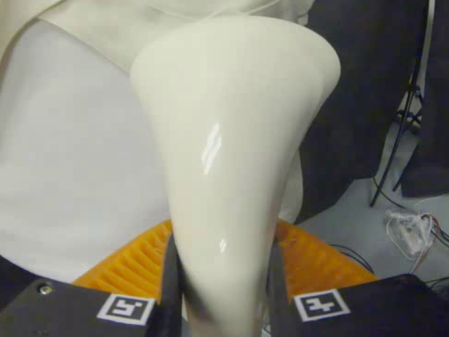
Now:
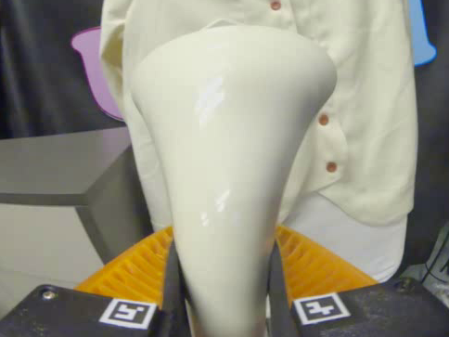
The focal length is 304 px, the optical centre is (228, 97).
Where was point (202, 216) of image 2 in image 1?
moved
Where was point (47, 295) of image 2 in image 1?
on the gripper
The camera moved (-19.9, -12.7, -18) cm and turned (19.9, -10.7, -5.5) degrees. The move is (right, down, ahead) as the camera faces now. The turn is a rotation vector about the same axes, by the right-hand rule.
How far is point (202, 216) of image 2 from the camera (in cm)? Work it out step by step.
Match in image 1: it moved, so can't triangulate
Estimated depth ≈ 10.4 cm
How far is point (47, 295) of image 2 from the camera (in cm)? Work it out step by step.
Match in image 1: it moves with the camera, so can't triangulate
Estimated depth ≈ 5.6 cm
